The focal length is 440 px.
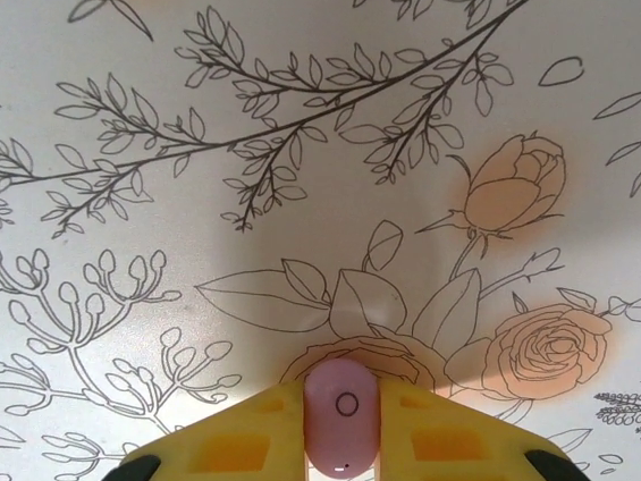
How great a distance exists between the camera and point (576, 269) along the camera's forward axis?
0.083m

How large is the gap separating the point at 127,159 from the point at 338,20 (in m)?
0.041

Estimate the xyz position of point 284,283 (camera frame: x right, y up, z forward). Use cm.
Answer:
(-0.7, -0.8, 8.5)

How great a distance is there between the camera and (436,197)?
7.7cm

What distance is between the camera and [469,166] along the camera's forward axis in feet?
0.243

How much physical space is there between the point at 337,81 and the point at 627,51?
4.5cm

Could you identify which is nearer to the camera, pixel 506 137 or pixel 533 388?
pixel 506 137

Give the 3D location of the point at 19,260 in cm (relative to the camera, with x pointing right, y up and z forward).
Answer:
(-5.5, -0.4, 8.2)

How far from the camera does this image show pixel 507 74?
6.8 cm

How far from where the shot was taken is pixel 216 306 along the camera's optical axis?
8.7 cm

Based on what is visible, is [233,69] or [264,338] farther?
[264,338]

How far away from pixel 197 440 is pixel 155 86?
55 millimetres

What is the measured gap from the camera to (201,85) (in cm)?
6.9

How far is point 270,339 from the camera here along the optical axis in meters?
0.090

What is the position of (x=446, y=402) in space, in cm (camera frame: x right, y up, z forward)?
(2.3, -2.9, 7.9)

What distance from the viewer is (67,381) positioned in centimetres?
9.5

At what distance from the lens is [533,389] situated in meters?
0.097

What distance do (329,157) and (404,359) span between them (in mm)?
46

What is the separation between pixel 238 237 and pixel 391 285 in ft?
0.099

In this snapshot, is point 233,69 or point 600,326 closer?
point 233,69
